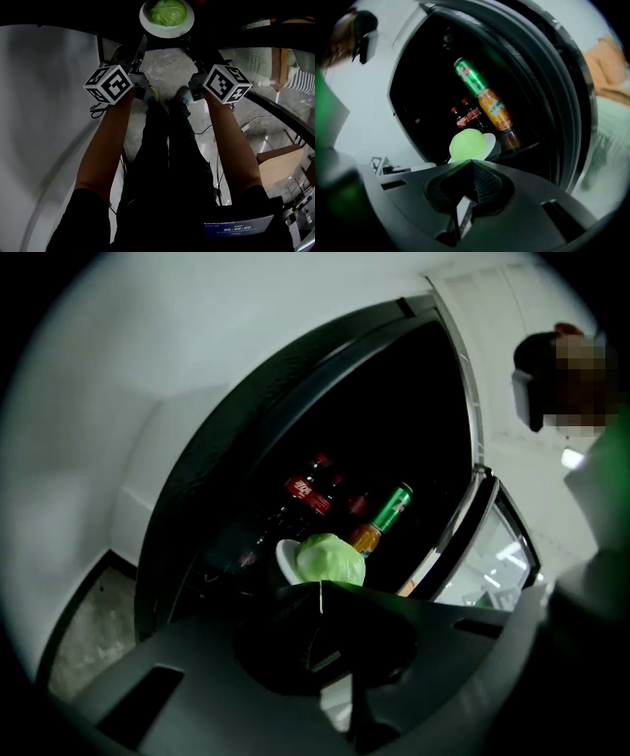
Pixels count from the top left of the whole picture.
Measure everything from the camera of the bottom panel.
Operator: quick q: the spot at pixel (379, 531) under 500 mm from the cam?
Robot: Yes.
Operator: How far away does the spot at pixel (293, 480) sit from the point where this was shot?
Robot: 256 mm.
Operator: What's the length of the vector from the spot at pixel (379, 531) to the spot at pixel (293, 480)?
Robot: 192 mm.
